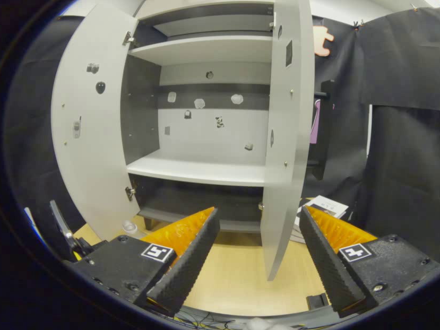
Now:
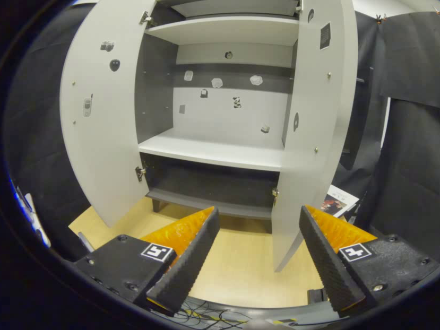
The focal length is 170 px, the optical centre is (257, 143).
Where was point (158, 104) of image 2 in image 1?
[144, 125]
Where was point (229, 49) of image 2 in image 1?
[209, 69]
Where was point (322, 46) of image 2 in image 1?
[287, 63]
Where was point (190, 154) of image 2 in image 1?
[177, 174]
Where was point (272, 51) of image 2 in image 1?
[251, 69]
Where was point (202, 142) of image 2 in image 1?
[188, 162]
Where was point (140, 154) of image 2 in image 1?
[129, 175]
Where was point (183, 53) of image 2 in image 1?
[166, 74]
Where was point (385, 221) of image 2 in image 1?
[379, 225]
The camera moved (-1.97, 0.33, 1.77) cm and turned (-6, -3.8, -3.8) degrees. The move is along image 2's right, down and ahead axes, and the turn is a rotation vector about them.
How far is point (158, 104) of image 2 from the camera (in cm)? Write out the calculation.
Same point in image 1: (144, 125)
Lens distortion: too large to triangulate
Depth by eye ≈ 55.8 cm
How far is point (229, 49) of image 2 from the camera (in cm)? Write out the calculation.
Same point in image 1: (209, 69)
Lens distortion: too large to triangulate
Depth by eye ≈ 58.7 cm
